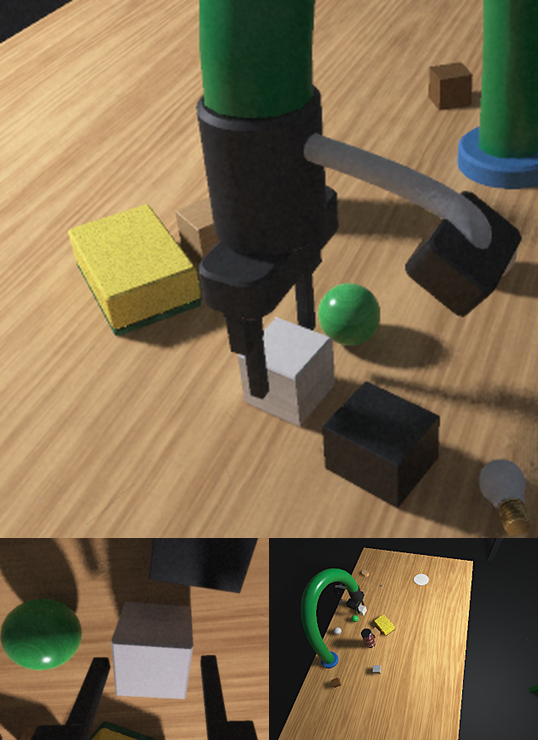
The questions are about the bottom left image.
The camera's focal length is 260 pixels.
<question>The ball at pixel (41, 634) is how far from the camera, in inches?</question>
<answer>It's about 5.9 in away.</answer>
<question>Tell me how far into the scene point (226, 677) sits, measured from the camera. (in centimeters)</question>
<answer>About 20.1 cm from the camera.</answer>
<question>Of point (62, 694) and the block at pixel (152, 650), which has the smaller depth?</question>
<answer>I'd say the block at pixel (152, 650).</answer>
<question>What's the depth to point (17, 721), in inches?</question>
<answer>10.7 in.</answer>
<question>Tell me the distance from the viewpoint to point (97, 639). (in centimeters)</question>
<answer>19.5 cm, roughly.</answer>
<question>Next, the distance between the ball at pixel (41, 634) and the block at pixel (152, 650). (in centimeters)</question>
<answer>The distance is about 6.0 cm.</answer>
